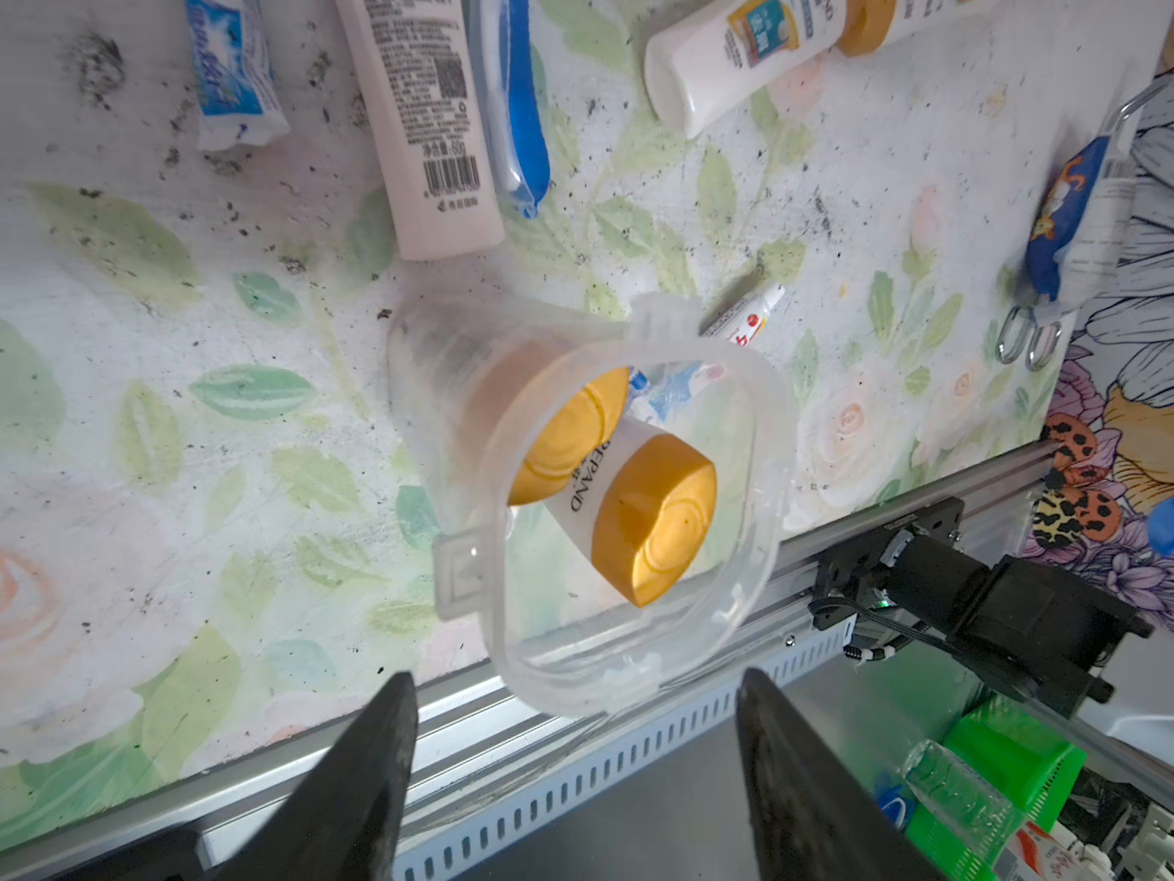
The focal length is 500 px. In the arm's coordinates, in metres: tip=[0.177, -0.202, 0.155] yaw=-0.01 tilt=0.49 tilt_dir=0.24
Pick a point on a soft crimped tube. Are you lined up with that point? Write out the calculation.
Soft crimped tube: pixel (242, 118)
Spot straight below the gripper: (427, 433)
Gap right in the picture ≈ -0.044 m
Gap up in the picture ≈ 0.108 m
Picture right, in the arm's axes = (cos(yaw), sin(yaw)) = (cos(-0.01), sin(-0.01)) = (1.000, -0.010)
Picture up, in the arm's axes = (-sin(yaw), cos(yaw)) = (0.010, 1.000)
Move = gap right × picture right + gap up × picture up = -0.044 × (1.000, -0.010) + 0.108 × (0.010, 1.000) = (-0.043, 0.108) m
New position = tip + move = (0.177, -0.202) + (-0.043, 0.108) = (0.134, -0.094) m
Distance to move = √((-0.043)² + 0.108²) = 0.116 m
Lined up (within 0.02 m)? 0.116 ≥ 0.02, so no
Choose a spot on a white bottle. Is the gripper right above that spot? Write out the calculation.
White bottle: pixel (401, 22)
Spot straight below the gripper: (427, 433)
Gap right in the picture ≈ 0.003 m
Gap up in the picture ≈ 0.133 m
Picture right, in the arm's axes = (cos(yaw), sin(yaw)) = (cos(-0.01), sin(-0.01)) = (1.000, -0.010)
Picture up, in the arm's axes = (-sin(yaw), cos(yaw)) = (0.010, 1.000)
Move = gap right × picture right + gap up × picture up = 0.003 × (1.000, -0.010) + 0.133 × (0.010, 1.000) = (0.004, 0.133) m
New position = tip + move = (0.177, -0.202) + (0.004, 0.133) = (0.181, -0.069) m
Distance to move = √(0.004² + 0.133²) = 0.133 m
Lined up (within 0.02 m)? 0.133 ≥ 0.02, so no
